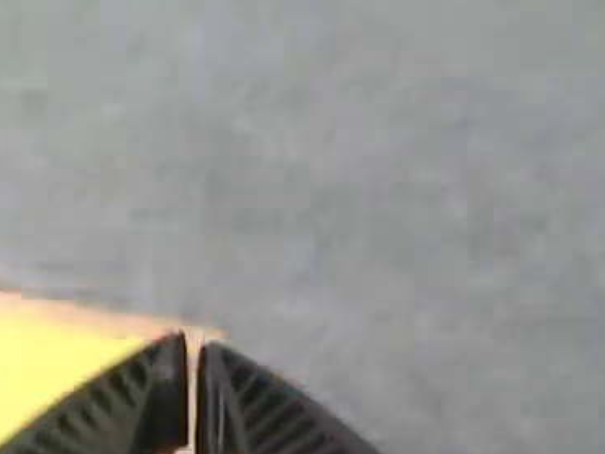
Tell me the distance from the viewpoint to the spot at (338, 382).
About 8.7 inches.
quick q: the spot at (322, 307) farther from cam than the spot at (4, 422)? Write 1 for yes and 0 for no.
1
What's the distance from my viewpoint to the spot at (409, 172)?
The camera is 11.0 inches from the spot at (409, 172).
Next: the spot at (576, 384) or the spot at (576, 30), which is closer to the camera?
The spot at (576, 384) is nearer the lens.
the depth at the spot at (600, 317)?
Depth: 10.1 inches.
Determine the distance from the spot at (4, 422) to the spot at (409, 172).
It comes to 6.4 inches.
